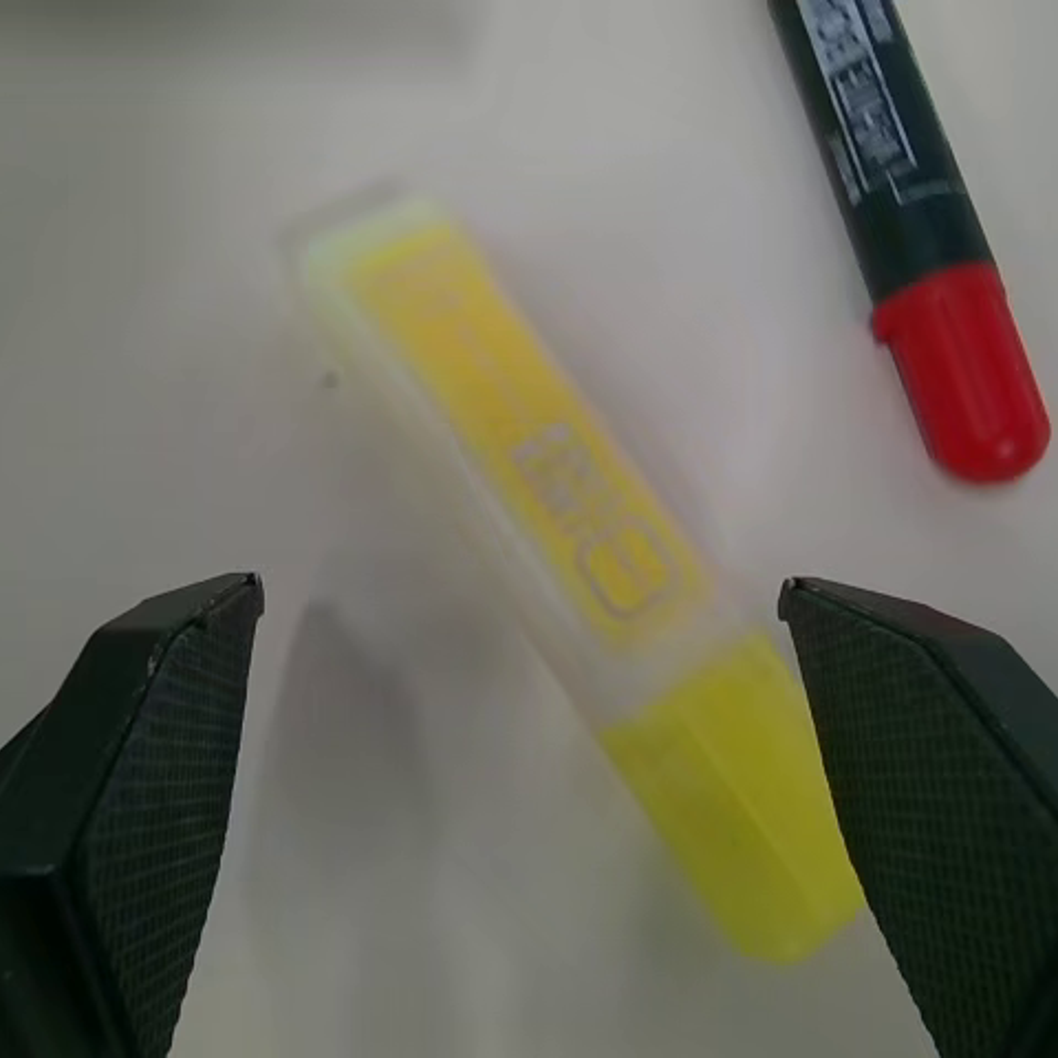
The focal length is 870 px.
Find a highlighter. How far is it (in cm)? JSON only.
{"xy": [571, 574], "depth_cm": 11.2}
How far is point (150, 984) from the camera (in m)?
0.067
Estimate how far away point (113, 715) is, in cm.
6.5
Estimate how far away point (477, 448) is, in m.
0.114
